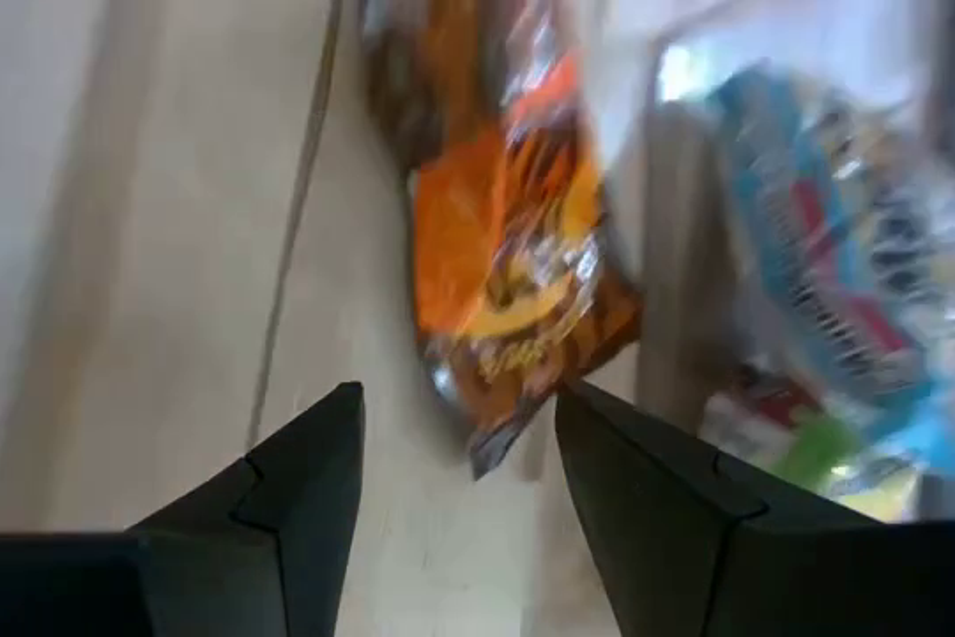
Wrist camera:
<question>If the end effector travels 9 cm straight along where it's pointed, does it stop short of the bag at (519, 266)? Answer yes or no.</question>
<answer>No.</answer>
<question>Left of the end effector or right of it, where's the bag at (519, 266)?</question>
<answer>Right.</answer>
